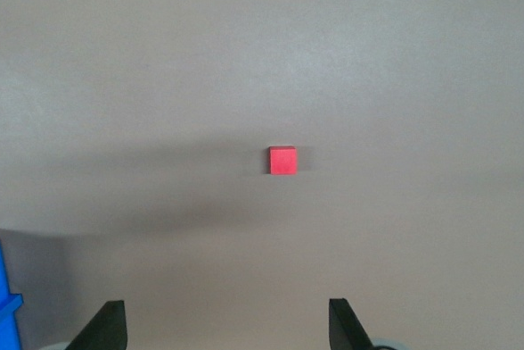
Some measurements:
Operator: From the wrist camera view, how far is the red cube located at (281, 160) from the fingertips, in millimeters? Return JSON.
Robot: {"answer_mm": 326}
